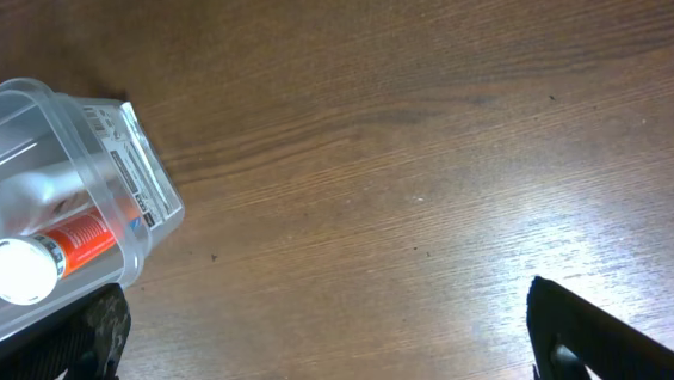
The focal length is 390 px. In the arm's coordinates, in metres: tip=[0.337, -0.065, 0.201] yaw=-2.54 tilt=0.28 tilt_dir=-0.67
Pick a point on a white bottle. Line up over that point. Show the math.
White bottle: at (38, 196)
Going straight down, the gripper lands at: (337, 166)
Error right in the picture ≈ -0.170 m
Error up in the picture ≈ -0.005 m
Picture right, in the arm's axes = (cos(yaw), sin(yaw)) = (cos(-2.54), sin(-2.54)) = (-0.824, -0.566)
Picture up, in the arm's axes = (-sin(yaw), cos(yaw)) = (0.566, -0.824)
Move = error right * picture right + error up * picture up = -0.170 * (-0.824, -0.566) + (-0.005) * (0.566, -0.824) = (0.137, 0.100) m
Target = tip + move = (0.337, -0.065) + (0.137, 0.100) = (0.474, 0.035) m
Distance to move = sqrt(0.137^2 + 0.100^2) = 0.170 m
Lined up already (within 0.02 m)? 0.170 >= 0.02, so no
